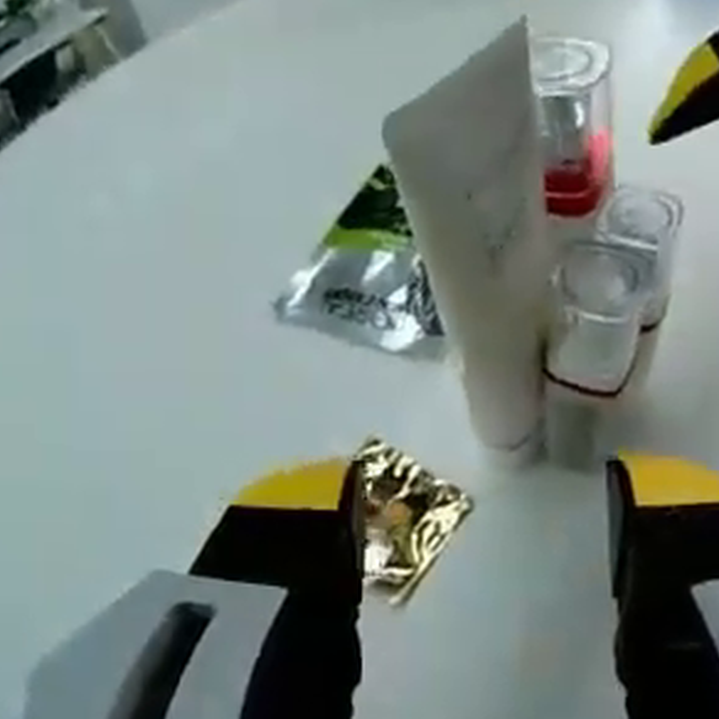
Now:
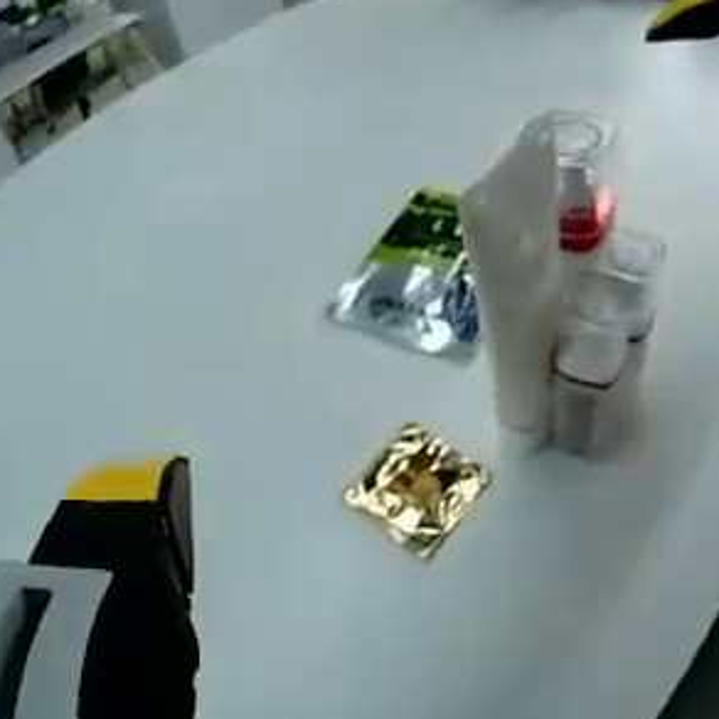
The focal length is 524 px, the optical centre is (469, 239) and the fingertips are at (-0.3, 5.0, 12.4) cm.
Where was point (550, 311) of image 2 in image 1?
[534, 295]
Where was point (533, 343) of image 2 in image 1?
[513, 337]
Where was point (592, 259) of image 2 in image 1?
[588, 224]
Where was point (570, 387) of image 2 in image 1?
[564, 395]
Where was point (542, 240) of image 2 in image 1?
[517, 199]
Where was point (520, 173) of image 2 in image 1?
[479, 100]
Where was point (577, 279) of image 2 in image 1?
[568, 251]
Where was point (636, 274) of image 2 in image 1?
[647, 241]
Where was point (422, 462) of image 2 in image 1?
[388, 486]
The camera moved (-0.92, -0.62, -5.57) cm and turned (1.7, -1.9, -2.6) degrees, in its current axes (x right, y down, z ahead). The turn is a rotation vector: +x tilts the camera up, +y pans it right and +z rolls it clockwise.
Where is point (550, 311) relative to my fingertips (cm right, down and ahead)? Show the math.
Match in image 1: (534, 295)
Lens distortion: small
With the camera's turn undone = (534, 295) rotated by (-1.7, 1.9, 2.6) degrees = (549, 314)
Shift in y = 314 - 311 = 3 px, too small to triangulate
Estimated depth ≈ 20.9 cm
Right of the camera = (x - centre x) · depth / focal length = (550 - 469) · 20.9 / 524 = 3.2 cm
Down from the camera = (y - centre y) · depth / focal length = (311 - 239) · 20.9 / 524 = 2.9 cm
Offset = (right, down, depth) - fingertips = (3.2, 2.9, 20.9) - (-0.3, 5.0, 12.4) = (3.5, -2.1, 8.5) cm
Would closing now pinch that exact spot? no
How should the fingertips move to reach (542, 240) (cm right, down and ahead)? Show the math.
Match in image 1: (517, 199)
Lens distortion: small
With the camera's turn undone = (517, 199) rotated by (-1.7, 1.9, 2.6) degrees = (536, 217)
Shift in y = 217 - 240 = -23 px
Pixels from centre = 217 - 239 = -22 px
Depth = (focal length · move down - pixels from centre · move ahead) / shift = (524 · (-0.62) - (-22) · (-5.57)) / (-23) = (-324.88 - 122.54) / (-23) = -447.42 / (-23) = 19.5 cm
Right of the camera = (x - centre x) · depth / focal length = (542 - 469) · 19.5 / 524 = 2.7 cm
Down from the camera = (y - centre y) · depth / focal length = (240 - 239) · 19.5 / 524 = 0.0 cm
Offset = (right, down, depth) - fingertips = (2.7, 0.0, 19.5) - (-0.3, 5.0, 12.4) = (3.0, -5.0, 7.1) cm
Would closing now pinch that exact spot? no
